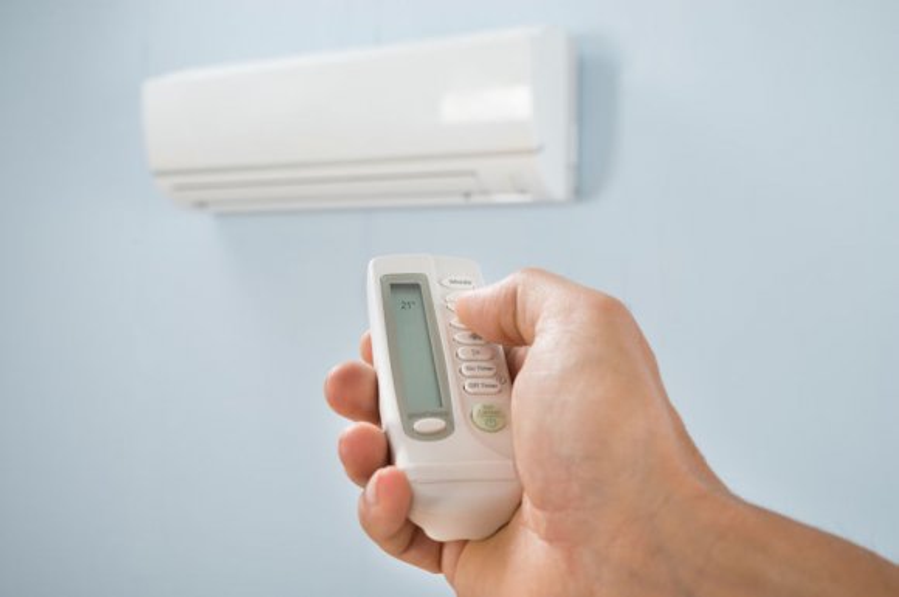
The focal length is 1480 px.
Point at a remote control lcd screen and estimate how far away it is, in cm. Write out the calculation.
Position in the image: (413, 349)
Edges: (403, 284), (422, 411)
Size in pixels = √((422 - 403)² + (411 - 284)²) = 128 px
Real size ≈ 5.9 cm
Depth = focal length · real size / size in pixels = 1480 · 5.9 / 128 = 68.2 cm
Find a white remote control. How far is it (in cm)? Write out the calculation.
Position in the image: (440, 397)
Edges: (406, 255), (475, 537)
Size in pixels = √((475 - 406)² + (537 - 255)²) = 290 px
Real size ≈ 12.9 cm
Depth = focal length · real size / size in pixels = 1480 · 12.9 / 290 = 65.8 cm
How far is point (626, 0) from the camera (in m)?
0.936
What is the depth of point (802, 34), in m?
0.884
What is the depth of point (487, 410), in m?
0.657
